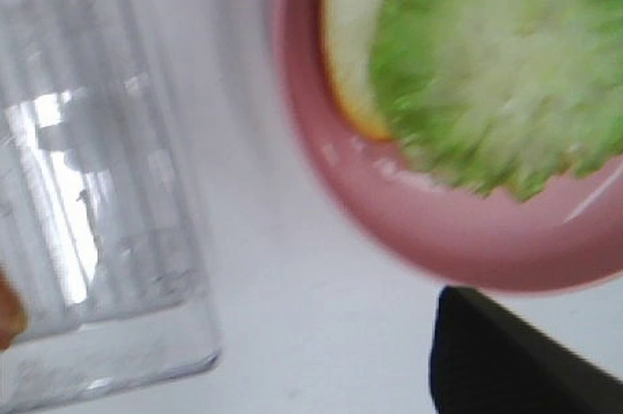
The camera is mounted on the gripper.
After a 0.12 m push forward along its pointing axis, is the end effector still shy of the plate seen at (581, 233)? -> Yes.
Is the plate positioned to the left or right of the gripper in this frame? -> Right.
